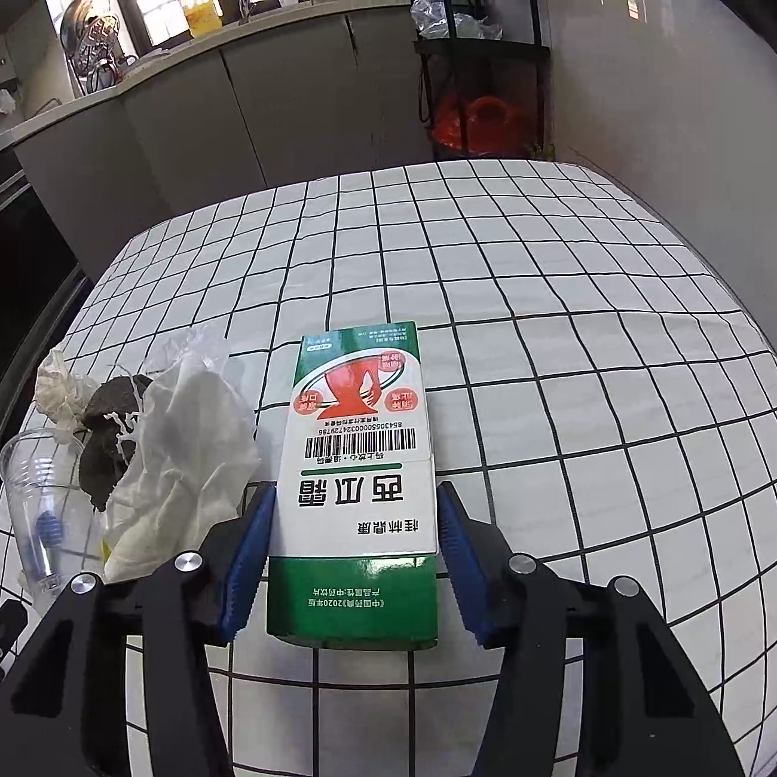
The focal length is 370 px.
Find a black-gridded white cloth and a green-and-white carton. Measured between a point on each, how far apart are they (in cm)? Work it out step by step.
Black-gridded white cloth: at (616, 416), depth ≈ 15.9 cm
Green-and-white carton: at (354, 527), depth ≈ 10.2 cm
Difference across the image ≈ 14.2 cm
Depth difference = 15.9 - 10.2 = 5.7 cm
Total distance = √(difference across the image² + depth difference²) = √(14.2² + 5.7²) = 15.3 cm
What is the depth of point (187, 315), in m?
0.278
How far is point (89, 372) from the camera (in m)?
0.273
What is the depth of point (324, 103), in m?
0.767
